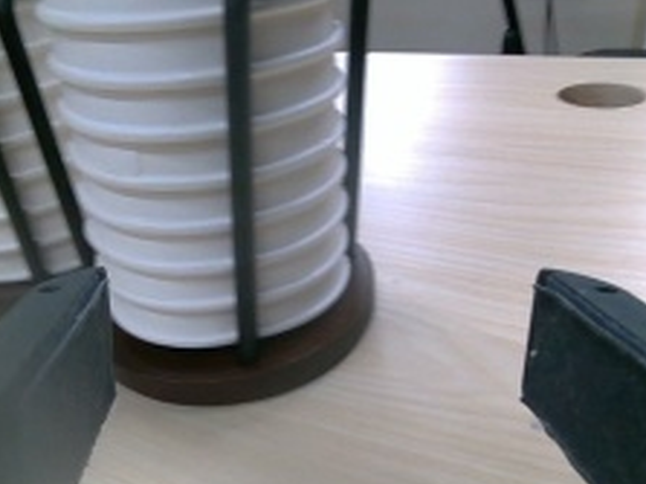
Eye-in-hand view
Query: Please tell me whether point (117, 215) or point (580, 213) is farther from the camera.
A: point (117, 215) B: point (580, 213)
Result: B
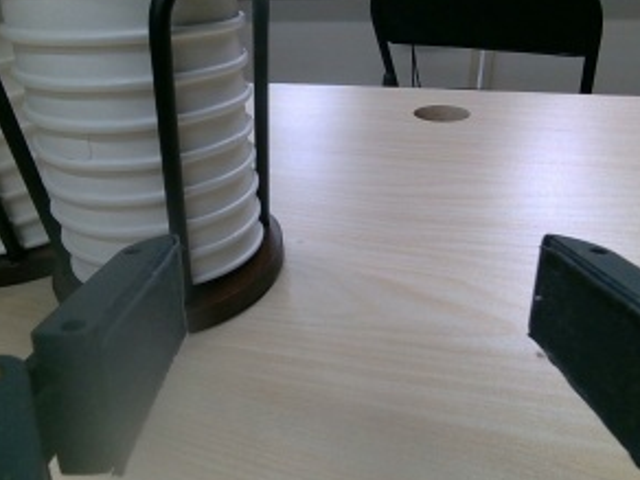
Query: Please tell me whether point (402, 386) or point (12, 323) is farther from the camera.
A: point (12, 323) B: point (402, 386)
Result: A
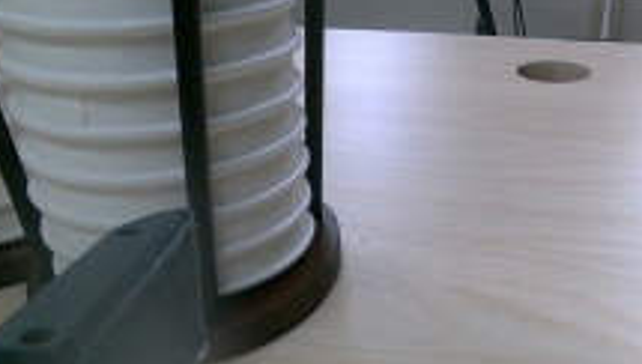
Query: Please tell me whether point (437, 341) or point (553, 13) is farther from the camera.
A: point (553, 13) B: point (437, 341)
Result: A
